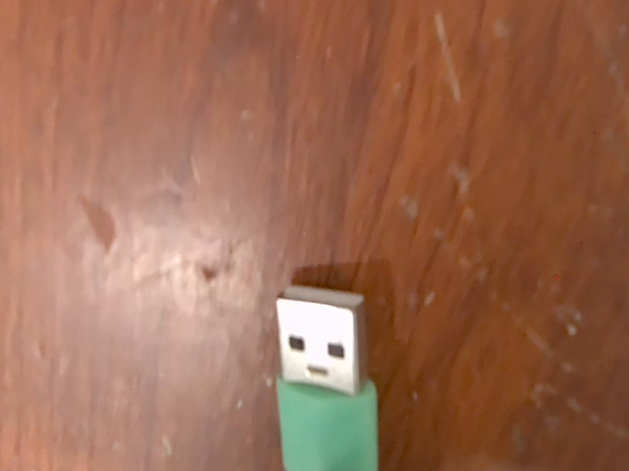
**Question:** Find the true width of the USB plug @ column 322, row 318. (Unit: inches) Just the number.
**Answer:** 0.5

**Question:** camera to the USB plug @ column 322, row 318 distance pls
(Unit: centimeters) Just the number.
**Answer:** 8.4

